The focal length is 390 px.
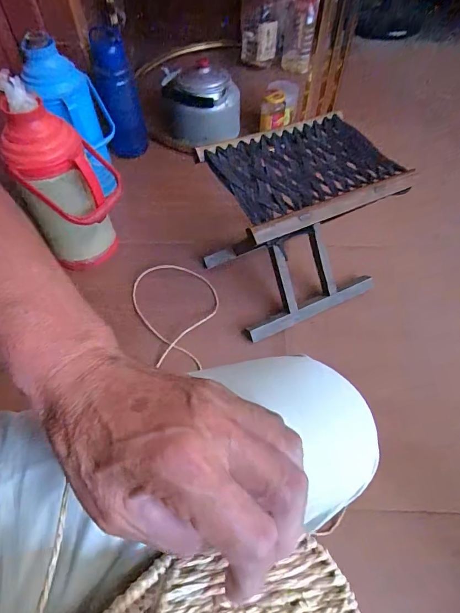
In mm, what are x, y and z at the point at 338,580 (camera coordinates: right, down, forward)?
(63, 159, 223)

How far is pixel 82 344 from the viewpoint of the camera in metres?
0.22

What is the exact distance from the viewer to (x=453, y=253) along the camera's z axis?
931 mm

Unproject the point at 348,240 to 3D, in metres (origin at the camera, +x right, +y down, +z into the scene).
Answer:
(0.291, -0.161, 0.944)

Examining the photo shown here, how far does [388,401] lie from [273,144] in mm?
526

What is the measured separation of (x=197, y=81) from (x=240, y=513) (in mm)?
1169

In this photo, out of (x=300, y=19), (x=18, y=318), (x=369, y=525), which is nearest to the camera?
(x=18, y=318)

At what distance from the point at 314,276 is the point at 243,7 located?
1.04m

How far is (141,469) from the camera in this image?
16.9 centimetres

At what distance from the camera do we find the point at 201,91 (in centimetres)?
107.5

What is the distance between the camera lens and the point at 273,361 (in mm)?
285

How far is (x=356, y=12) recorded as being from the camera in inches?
39.69

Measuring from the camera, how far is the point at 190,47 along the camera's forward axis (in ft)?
4.88

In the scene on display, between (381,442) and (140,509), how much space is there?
617 mm

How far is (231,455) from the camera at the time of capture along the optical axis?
0.597ft

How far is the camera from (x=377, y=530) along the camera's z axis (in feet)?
1.99

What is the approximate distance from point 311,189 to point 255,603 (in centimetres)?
57.8

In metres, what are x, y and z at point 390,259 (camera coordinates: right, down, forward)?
(0.387, -0.114, 0.931)

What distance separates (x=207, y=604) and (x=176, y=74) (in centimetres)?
121.1

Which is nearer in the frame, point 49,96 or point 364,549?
point 364,549

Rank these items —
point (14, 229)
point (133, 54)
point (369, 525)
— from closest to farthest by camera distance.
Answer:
1. point (14, 229)
2. point (369, 525)
3. point (133, 54)

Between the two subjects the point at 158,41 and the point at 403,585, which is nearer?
the point at 403,585
